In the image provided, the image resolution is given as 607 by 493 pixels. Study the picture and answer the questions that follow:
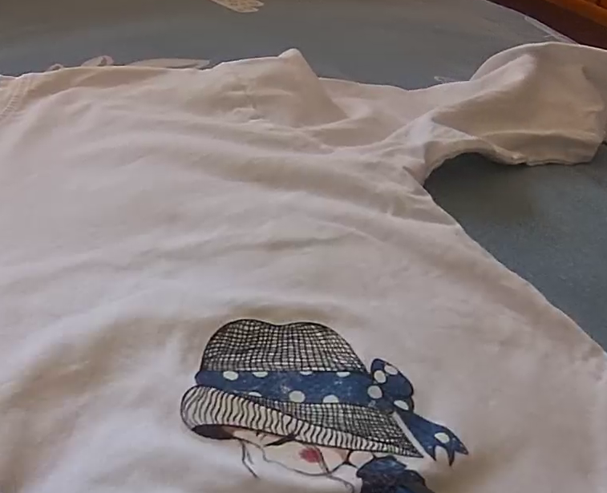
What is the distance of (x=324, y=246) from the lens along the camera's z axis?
0.776 feet

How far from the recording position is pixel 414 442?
0.544 feet

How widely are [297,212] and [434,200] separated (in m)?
0.075

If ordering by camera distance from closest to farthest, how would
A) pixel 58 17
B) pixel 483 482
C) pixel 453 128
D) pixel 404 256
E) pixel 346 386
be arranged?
pixel 483 482 → pixel 346 386 → pixel 404 256 → pixel 453 128 → pixel 58 17

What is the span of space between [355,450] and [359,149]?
181 mm

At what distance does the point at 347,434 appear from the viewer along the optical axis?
0.165m

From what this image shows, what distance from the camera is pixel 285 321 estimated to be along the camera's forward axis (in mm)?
200

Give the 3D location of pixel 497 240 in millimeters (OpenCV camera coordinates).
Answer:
(91, -5, 270)

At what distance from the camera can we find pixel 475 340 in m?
0.207

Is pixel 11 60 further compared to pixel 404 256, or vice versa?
pixel 11 60

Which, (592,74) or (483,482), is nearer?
(483,482)

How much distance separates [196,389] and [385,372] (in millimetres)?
60

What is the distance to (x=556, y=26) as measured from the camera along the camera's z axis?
0.828m

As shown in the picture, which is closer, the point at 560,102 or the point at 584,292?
the point at 584,292

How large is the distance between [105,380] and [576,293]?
0.661 feet

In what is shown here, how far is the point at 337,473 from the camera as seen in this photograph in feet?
0.498

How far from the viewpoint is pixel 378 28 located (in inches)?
23.07

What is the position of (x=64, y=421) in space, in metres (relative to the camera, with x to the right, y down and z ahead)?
(-0.066, 0.048, 0.151)

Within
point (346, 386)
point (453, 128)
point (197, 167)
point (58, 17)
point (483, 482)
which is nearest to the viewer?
point (483, 482)

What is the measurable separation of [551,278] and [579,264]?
29 mm

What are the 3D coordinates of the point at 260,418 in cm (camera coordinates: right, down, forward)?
(-1.2, 4.8, 16.4)

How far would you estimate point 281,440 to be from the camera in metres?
0.158
